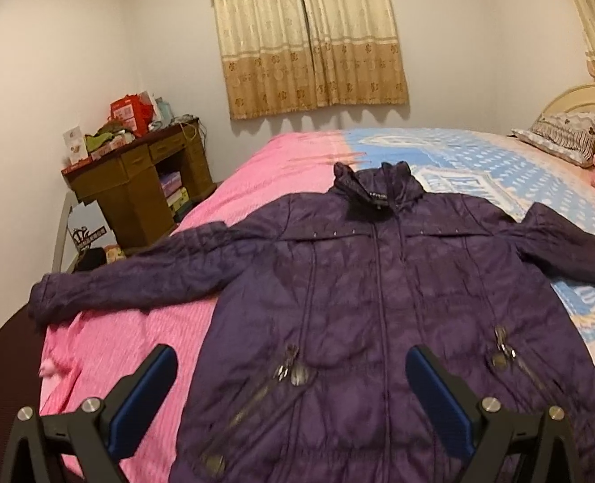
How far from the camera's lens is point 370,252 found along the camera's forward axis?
1.192 feet

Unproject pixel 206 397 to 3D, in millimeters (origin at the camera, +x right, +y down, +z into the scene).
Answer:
(-85, 144, 214)

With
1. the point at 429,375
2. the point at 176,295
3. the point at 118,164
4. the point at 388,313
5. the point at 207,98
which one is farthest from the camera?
the point at 207,98

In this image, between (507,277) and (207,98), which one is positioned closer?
(507,277)

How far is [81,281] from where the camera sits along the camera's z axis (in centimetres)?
34.4

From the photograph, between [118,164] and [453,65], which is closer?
[118,164]

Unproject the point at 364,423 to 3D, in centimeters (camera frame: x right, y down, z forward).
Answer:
(5.5, 14.3, 17.7)

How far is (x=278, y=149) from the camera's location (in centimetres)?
114.0

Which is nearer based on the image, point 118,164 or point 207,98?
point 118,164

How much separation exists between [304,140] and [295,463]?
4.171 ft

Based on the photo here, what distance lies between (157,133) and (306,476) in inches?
80.46

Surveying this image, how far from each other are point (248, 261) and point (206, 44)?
7.910ft

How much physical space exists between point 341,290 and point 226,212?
1.197 feet

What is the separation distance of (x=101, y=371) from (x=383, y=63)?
2377 millimetres

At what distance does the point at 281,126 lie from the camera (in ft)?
7.260

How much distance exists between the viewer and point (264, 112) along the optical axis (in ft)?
6.876

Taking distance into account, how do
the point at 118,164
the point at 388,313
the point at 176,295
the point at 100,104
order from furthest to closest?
the point at 100,104 → the point at 118,164 → the point at 176,295 → the point at 388,313

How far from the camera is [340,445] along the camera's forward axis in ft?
0.539

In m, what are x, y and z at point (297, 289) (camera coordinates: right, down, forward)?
(0.001, 0.056, 0.322)

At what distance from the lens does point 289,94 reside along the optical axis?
1.997 m

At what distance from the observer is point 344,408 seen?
0.627 ft

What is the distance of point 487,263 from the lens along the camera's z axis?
29.7 centimetres

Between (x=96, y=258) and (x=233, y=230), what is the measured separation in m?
1.418
